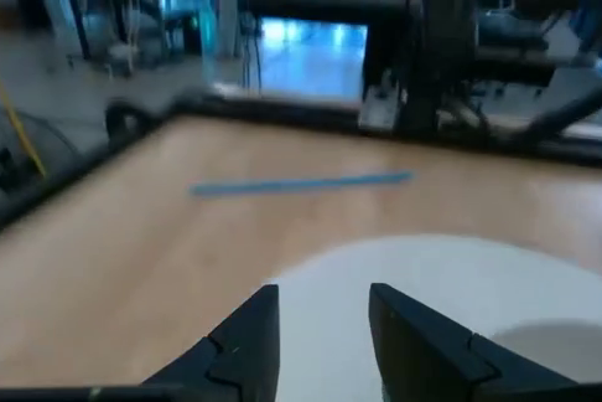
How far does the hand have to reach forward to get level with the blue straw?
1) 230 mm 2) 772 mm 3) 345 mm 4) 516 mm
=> 3
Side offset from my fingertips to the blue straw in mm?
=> 5 mm to the left
